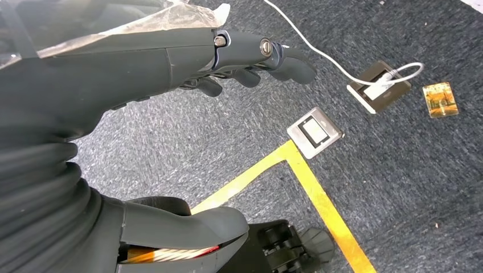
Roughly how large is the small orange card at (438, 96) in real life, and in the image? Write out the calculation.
Real size ≈ 9.0 cm
Edge pixels: (435, 83), (445, 116)
Apparent size = √((445 - 435)² + (116 - 83)²) = 34 px
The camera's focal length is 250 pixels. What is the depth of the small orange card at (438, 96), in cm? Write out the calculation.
Distance = focal length × real size / apparent size = 250 × 9.0 / 34 = 66.2 cm
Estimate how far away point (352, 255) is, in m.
0.59
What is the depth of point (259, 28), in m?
0.93
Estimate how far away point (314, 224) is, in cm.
64.2
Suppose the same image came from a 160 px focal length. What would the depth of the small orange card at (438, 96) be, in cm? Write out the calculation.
Distance = focal length × real size / apparent size = 160 × 9.0 / 34 = 42.4 cm
